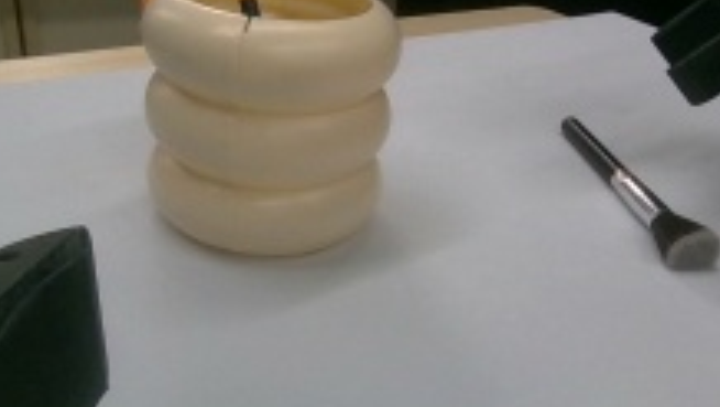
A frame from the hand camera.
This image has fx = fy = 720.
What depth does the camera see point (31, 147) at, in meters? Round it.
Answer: 0.36 m
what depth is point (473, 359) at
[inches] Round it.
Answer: 10 in
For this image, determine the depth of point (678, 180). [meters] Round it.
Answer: 0.41 m
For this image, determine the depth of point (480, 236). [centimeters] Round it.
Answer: 33 cm
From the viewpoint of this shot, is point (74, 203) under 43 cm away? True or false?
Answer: true
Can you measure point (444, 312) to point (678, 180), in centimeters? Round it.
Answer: 20 cm
